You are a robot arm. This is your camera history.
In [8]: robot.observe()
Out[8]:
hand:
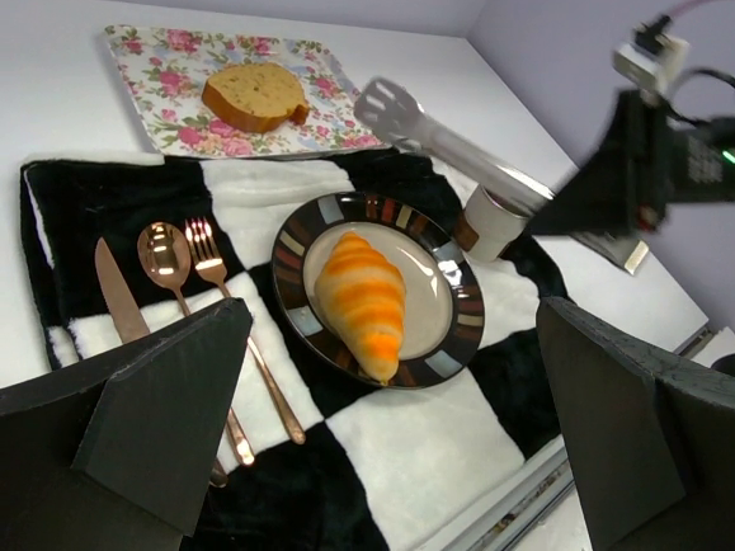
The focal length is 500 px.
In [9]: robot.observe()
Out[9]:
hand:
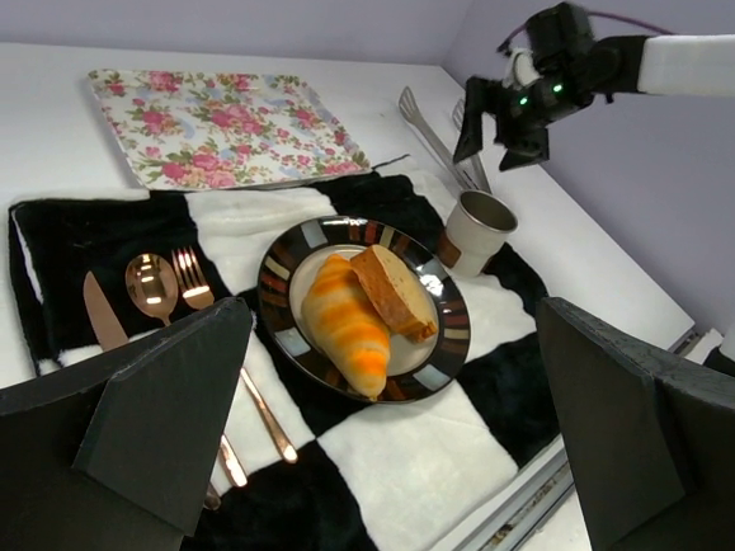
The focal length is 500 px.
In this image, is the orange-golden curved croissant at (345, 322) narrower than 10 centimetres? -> yes
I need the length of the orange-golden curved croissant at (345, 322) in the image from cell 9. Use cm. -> 12.3 centimetres
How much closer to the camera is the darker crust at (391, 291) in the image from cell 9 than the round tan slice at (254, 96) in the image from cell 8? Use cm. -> 13.7 centimetres
